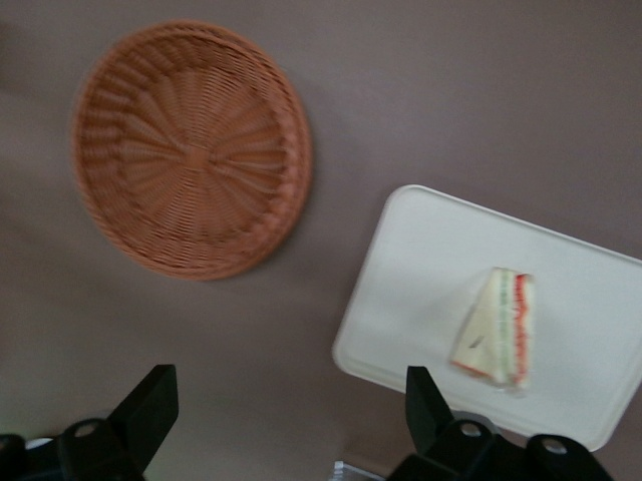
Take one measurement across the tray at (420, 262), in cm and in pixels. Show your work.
Physical span ≈ 26.2 cm
Opposite edges: (471, 411), (534, 224)
Span in pixels = √((534 − 471)² + (411 − 224)²) = 197 px
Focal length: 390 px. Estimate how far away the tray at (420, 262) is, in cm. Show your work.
Depth = focal length × physical span ÷ span in pixels = 390 × 26.2 ÷ 197 = 51.9 cm
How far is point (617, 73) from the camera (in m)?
0.437
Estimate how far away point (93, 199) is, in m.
0.478
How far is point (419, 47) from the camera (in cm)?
45.4
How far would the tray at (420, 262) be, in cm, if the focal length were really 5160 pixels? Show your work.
Depth = focal length × physical span ÷ span in pixels = 5160 × 26.2 ÷ 197 = 686.3 cm
